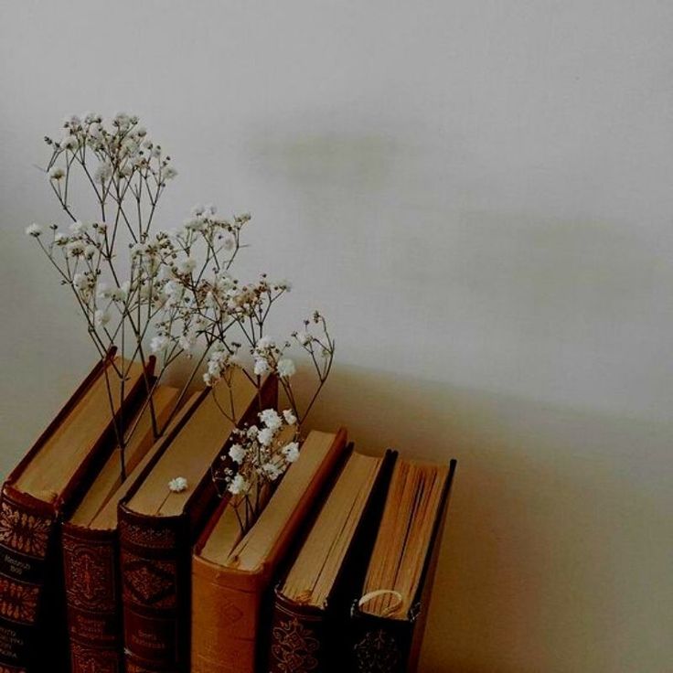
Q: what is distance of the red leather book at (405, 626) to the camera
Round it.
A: Depth: 93 centimetres.
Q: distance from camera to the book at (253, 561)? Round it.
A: About 96 centimetres from the camera.
